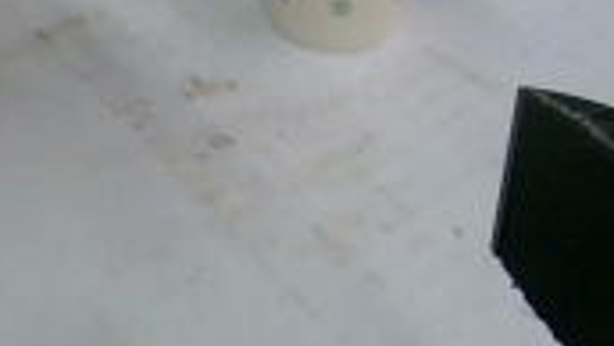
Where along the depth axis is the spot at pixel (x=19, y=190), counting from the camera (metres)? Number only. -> 0.245
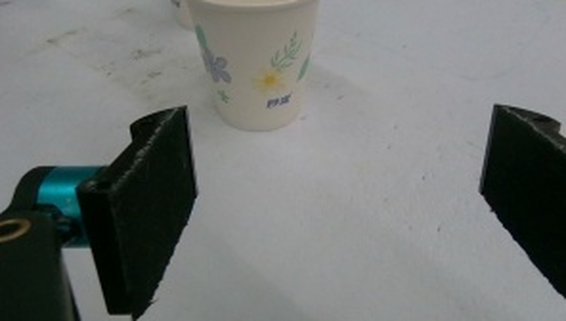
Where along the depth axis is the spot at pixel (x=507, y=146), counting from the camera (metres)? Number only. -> 0.099
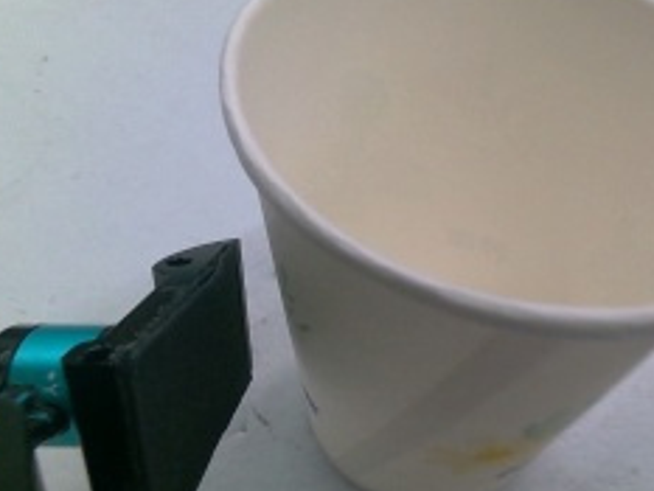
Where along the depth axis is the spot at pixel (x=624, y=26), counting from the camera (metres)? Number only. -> 0.090
